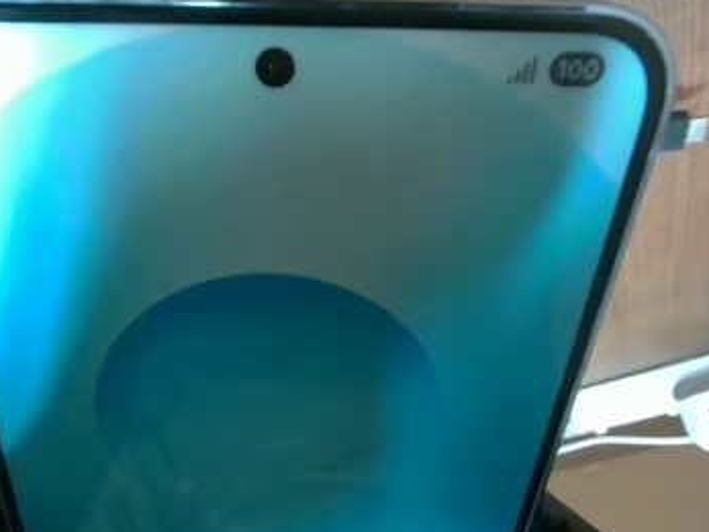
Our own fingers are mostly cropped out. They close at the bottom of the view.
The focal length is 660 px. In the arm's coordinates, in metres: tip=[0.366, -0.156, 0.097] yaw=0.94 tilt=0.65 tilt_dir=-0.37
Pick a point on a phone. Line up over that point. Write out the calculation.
Phone: at (274, 199)
Going straight down, the gripper lands at: (266, 524)
Error right in the picture ≈ 0.006 m
Error up in the picture ≈ 0.045 m
Picture right, in the arm's axes = (cos(yaw), sin(yaw)) = (cos(0.94), sin(0.94)) = (0.590, 0.808)
Picture up, in the arm's axes = (-sin(yaw), cos(yaw)) = (-0.808, 0.590)
Move = error right × picture right + error up × picture up = 0.006 × (0.590, 0.808) + 0.045 × (-0.808, 0.590) = (-0.033, 0.031) m
Goal = tip + move = (0.366, -0.156) + (-0.033, 0.031) = (0.333, -0.125) m
Distance to move = √((-0.033)² + 0.031²) = 0.045 m
Lined up to begin with (within 0.02 m)? 0.045 ≥ 0.02, so no
